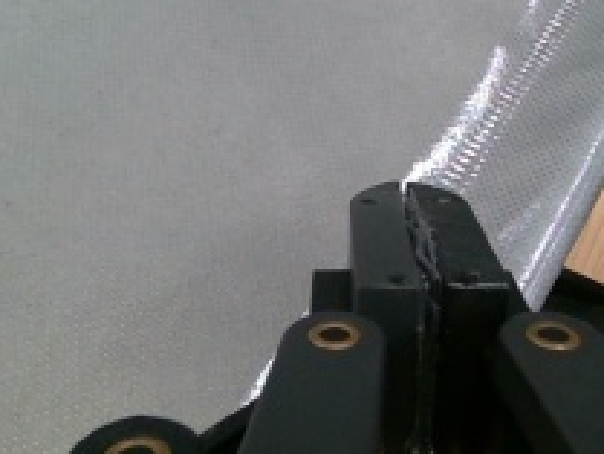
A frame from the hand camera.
Work out whether the spot at pixel 582,183 or the grey fabric shelf at 15,99 is the more distant one.
The grey fabric shelf at 15,99

Along the viewing direction, how far away is the spot at pixel 333,354?
70mm

How far away from the viewer does the spot at pixel 460,177 sit?
123mm

